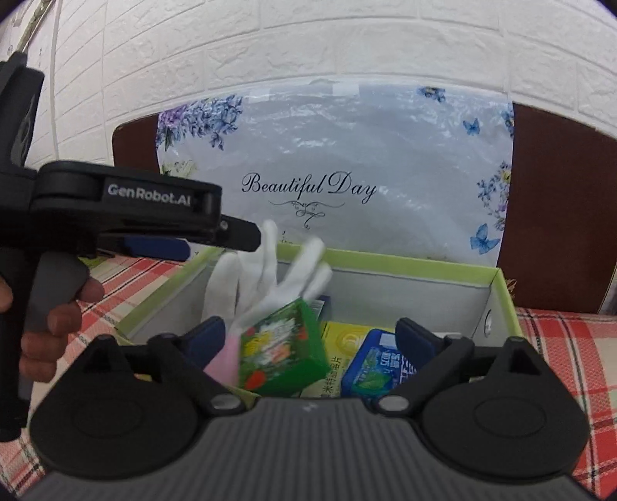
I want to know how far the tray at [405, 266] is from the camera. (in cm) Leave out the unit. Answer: 23.9
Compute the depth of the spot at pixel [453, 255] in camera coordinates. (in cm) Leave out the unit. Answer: 30.3
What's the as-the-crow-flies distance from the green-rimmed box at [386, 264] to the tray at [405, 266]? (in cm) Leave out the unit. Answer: 1.7
